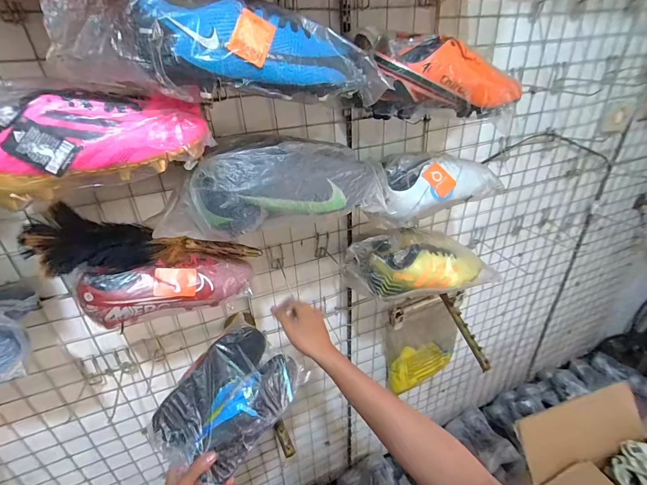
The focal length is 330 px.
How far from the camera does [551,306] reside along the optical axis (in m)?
1.310

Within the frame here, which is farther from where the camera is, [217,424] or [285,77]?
[217,424]

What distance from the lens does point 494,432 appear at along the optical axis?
4.452 ft

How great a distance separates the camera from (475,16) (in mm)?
642

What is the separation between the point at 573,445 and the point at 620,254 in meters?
0.896

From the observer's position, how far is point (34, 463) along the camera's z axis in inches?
28.47

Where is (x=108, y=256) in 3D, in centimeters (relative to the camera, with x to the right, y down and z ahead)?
(-31.0, 1.9, 47.0)

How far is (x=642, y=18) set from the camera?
0.854 m

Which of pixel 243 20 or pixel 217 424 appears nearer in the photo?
pixel 243 20

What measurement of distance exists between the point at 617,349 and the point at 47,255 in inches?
84.75

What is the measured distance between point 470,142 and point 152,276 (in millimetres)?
727

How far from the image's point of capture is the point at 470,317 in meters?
1.153

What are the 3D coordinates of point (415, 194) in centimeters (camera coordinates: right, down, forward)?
(15.9, -8.4, 57.0)

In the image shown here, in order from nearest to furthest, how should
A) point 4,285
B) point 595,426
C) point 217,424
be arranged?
1. point 217,424
2. point 4,285
3. point 595,426

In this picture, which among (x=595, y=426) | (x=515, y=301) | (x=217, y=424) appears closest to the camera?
(x=217, y=424)

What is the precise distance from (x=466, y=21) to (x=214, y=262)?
2.177 ft

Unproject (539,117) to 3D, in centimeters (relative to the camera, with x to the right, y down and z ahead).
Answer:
(54.6, -31.7, 83.1)

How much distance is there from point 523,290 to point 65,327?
4.380ft

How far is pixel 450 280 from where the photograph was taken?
0.656 metres

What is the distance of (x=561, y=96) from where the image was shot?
0.828 m

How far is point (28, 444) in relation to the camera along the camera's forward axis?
0.687m

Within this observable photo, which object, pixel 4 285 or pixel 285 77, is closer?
pixel 285 77

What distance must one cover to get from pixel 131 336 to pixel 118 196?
0.309m
